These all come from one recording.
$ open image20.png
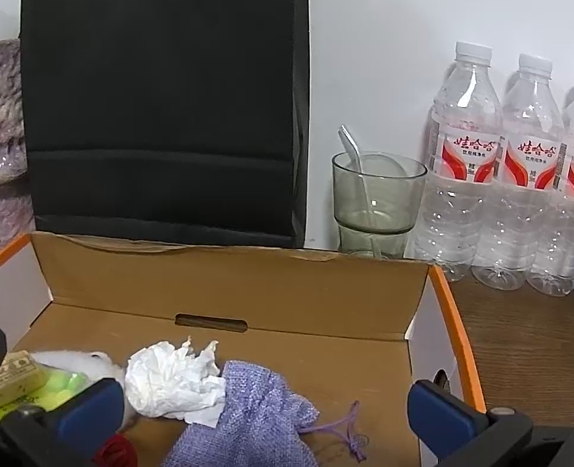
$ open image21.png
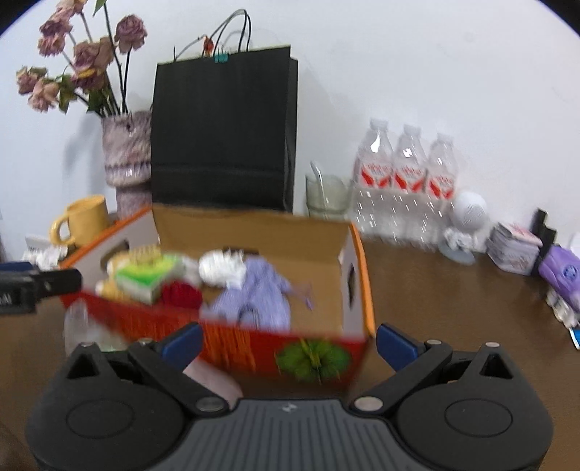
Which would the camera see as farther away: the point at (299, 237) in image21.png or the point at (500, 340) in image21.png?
The point at (299, 237) in image21.png.

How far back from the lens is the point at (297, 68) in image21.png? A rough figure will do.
39 centimeters.

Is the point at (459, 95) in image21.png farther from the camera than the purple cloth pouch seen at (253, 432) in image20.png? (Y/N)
Y.

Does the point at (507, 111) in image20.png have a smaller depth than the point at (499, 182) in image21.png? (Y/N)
Y.

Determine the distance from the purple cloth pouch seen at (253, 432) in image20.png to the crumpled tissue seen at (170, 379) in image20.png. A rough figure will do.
6 centimeters.

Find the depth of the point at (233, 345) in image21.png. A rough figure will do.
20 centimeters.

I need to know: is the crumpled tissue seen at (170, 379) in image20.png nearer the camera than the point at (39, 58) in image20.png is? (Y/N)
Y.

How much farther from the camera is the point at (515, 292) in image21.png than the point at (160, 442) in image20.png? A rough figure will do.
13 centimeters.

